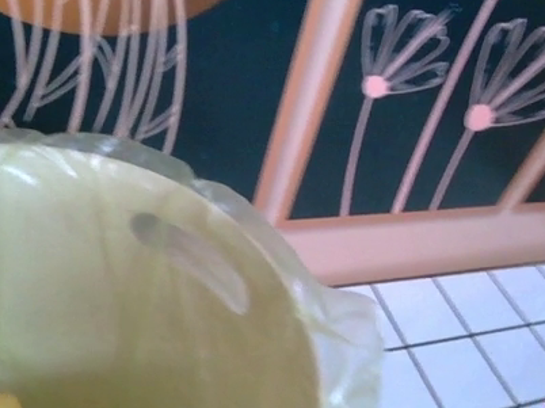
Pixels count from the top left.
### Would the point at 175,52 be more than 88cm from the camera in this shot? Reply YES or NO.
NO

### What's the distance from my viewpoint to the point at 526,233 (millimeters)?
774mm

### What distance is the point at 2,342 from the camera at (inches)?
13.8in

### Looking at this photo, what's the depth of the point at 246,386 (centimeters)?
28.6cm

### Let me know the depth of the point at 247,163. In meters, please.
0.505m

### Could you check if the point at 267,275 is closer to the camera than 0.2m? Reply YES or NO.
NO

